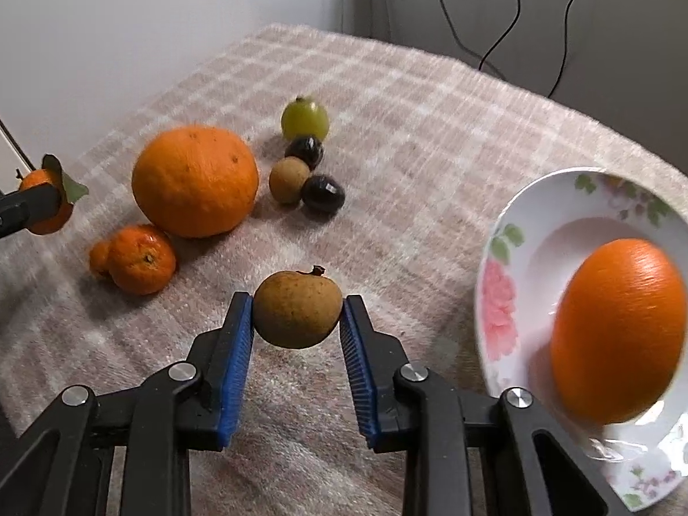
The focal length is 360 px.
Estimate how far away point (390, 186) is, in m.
0.216
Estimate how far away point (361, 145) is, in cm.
24.3
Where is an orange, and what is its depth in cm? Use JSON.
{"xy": [195, 176], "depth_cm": 17.7}
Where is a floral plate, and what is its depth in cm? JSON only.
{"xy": [569, 212], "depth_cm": 15.2}
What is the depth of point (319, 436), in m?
0.130
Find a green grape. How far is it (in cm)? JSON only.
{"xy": [305, 118], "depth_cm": 23.9}
